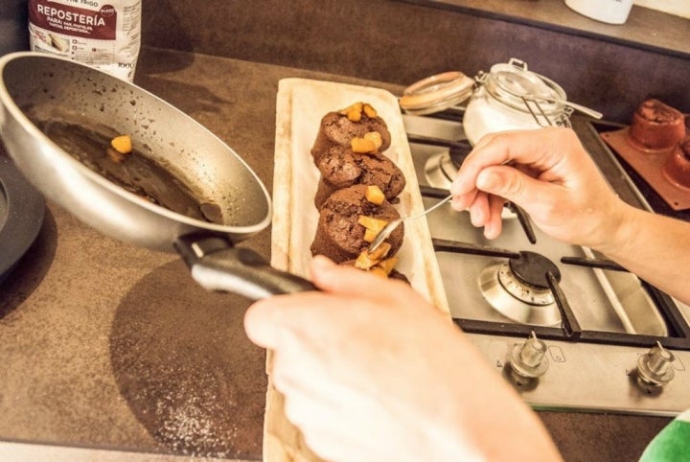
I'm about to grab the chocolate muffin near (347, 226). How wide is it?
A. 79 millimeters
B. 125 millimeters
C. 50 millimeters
A

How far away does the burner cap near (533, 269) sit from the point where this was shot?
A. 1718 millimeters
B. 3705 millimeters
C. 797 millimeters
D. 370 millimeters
C

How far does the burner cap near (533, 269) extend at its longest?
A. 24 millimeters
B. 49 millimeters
B

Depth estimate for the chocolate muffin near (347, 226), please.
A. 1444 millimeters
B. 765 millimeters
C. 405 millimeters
B

